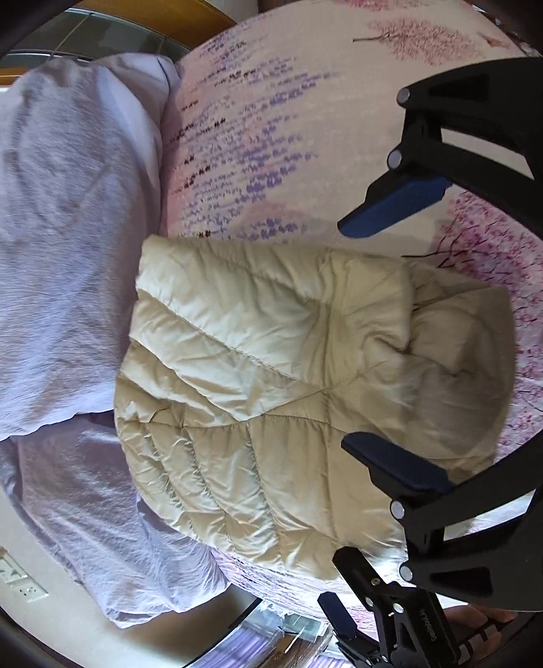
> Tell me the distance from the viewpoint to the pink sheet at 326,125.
Its depth is about 0.174 m.
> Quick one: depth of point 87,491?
I'd estimate 0.234 m.
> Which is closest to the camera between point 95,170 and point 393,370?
Going with point 393,370.
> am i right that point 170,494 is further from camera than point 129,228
No.
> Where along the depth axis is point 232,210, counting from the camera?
Roughly 0.242 m from the viewpoint.
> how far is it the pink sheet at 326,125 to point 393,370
Straight line: 0.220 m.
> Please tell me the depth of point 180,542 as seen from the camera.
I'd estimate 0.320 m.
